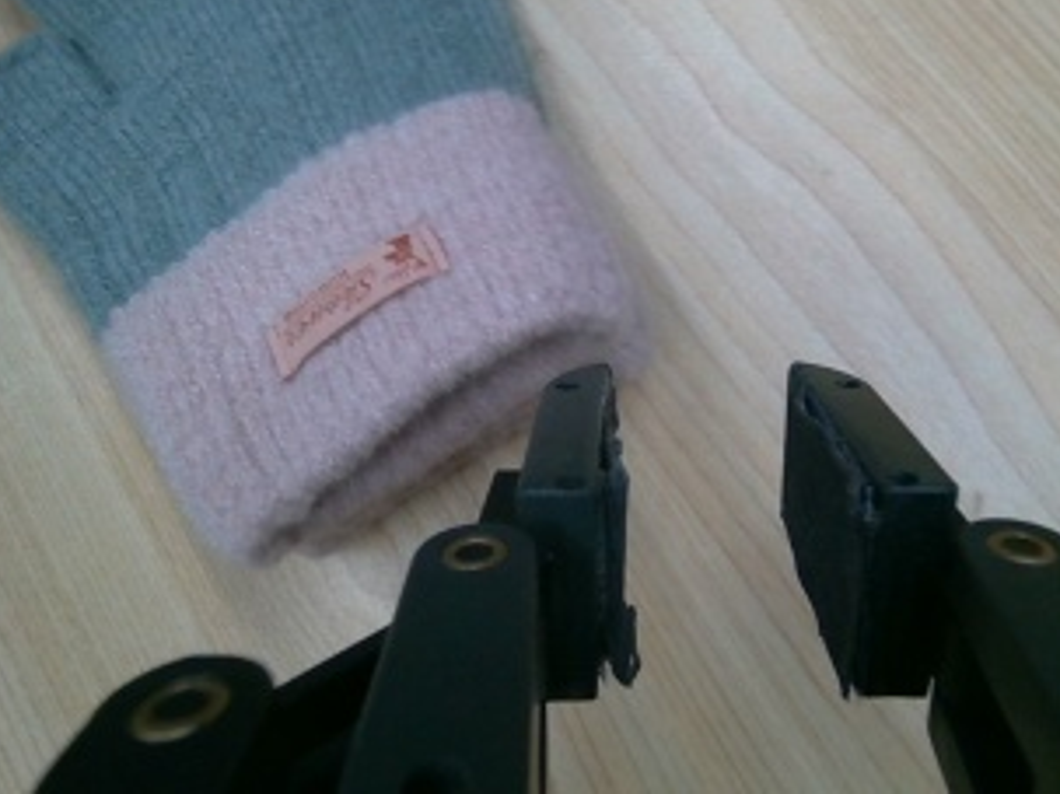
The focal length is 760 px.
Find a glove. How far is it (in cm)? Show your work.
Position in the image: (253, 138)
Edges: (78, 301), (516, 45)
Span in the image = √((516 - 78)² + (301 - 45)²) = 507 px
True span ≈ 10.5 cm
Depth = focal length × true span / span in the image = 760 × 10.5 / 507 = 15.7 cm
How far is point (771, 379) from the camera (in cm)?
15.6
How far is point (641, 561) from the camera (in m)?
0.15
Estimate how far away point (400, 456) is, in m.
0.14
